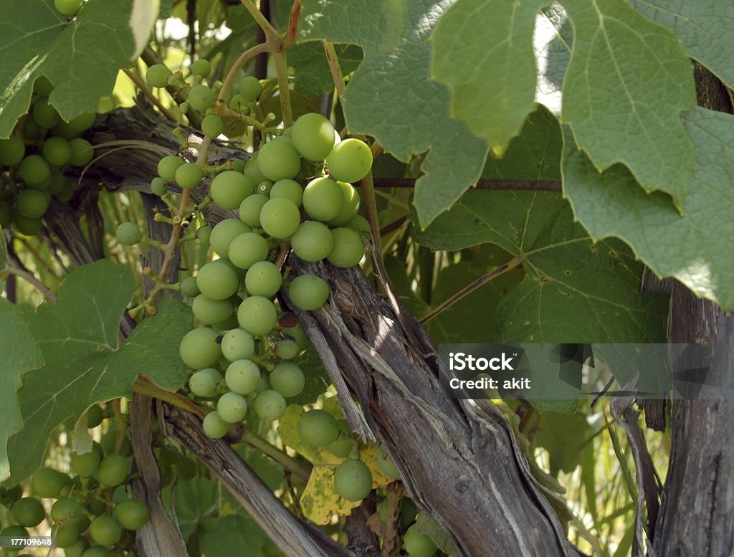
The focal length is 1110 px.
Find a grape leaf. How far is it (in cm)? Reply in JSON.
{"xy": [553, 270], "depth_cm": 38.2}
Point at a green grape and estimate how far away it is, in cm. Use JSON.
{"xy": [313, 136], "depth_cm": 32.0}
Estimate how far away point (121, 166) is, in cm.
42.0
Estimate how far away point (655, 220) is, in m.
0.293
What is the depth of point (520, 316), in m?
0.377
